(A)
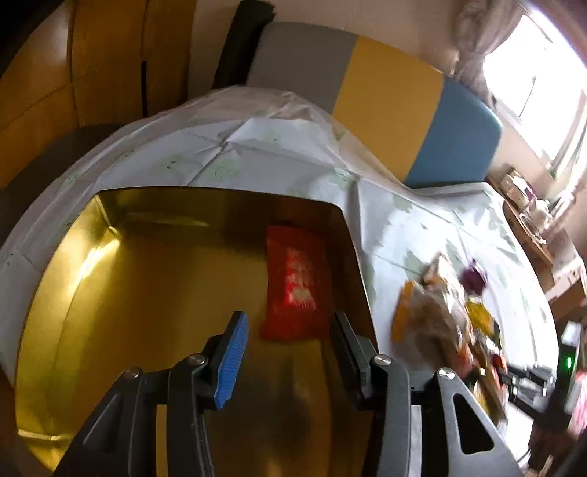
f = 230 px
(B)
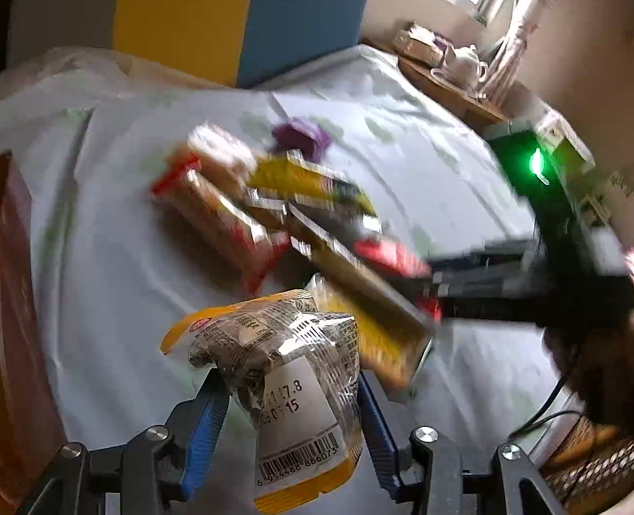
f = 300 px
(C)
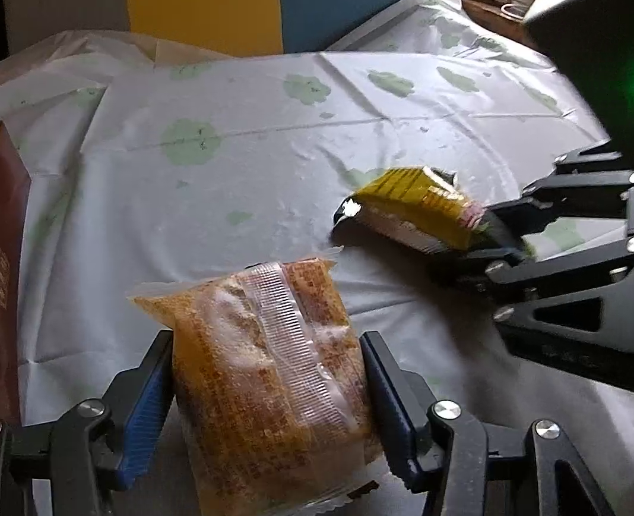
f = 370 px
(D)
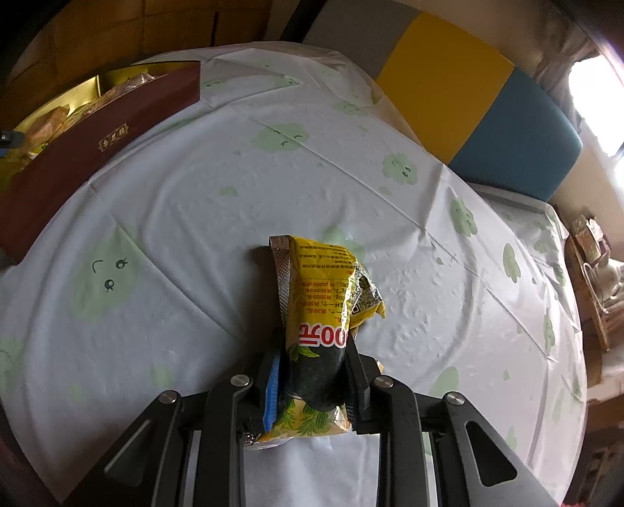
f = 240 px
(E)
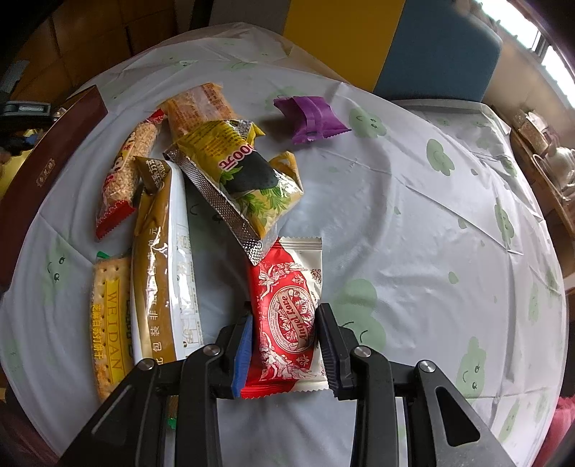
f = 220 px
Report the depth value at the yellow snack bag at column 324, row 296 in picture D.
0.107 m
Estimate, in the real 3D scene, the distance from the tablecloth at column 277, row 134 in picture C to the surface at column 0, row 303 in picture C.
0.211 m
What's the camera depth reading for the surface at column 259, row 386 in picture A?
0.151 m
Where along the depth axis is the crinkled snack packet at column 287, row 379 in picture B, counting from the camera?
0.086 m
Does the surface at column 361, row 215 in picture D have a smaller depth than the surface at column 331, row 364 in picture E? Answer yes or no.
no
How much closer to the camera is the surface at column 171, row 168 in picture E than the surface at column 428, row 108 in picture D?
0.454 m
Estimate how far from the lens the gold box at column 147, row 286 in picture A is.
0.180 m
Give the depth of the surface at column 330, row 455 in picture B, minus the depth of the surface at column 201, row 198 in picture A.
-0.127 m
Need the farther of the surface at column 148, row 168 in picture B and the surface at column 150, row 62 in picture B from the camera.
the surface at column 150, row 62 in picture B
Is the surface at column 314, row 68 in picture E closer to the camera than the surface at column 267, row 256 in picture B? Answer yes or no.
no
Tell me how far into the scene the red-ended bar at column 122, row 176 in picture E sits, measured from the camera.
0.115 m
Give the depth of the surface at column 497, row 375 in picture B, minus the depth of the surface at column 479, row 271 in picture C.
0.065 m
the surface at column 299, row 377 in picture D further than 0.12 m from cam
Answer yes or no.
no
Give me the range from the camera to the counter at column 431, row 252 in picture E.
0.146 m
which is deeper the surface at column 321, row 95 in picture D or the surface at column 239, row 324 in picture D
the surface at column 321, row 95 in picture D
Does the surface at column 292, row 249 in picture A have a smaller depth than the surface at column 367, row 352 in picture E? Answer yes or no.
no
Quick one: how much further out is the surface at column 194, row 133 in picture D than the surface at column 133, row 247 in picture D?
0.058 m
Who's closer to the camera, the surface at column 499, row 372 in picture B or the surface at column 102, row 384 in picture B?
the surface at column 102, row 384 in picture B
